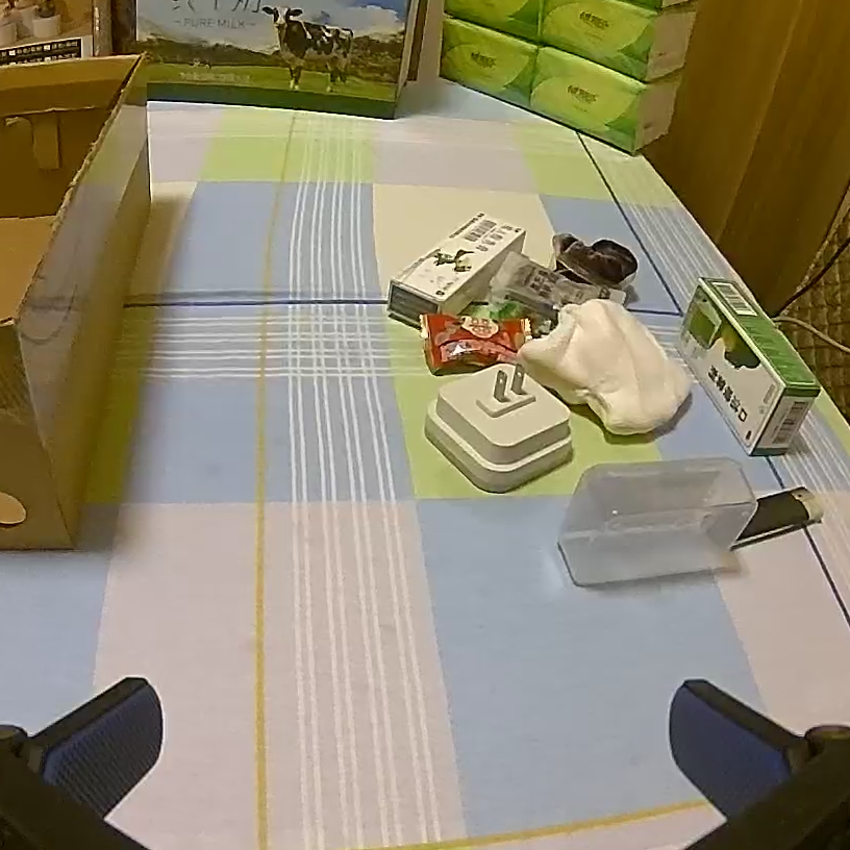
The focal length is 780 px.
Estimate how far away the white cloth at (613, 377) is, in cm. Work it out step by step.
Physical span ~ 8.5 cm
Opposite edges: (558, 323), (662, 426)
Apparent span = sqrt((662 - 558)**2 + (426 - 323)**2) = 146 px
Depth = focal length * physical span / apparent span = 780 * 8.5 / 146 = 45.4 cm
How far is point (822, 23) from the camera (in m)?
0.791
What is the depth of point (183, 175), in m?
0.599
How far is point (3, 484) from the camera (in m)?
0.299
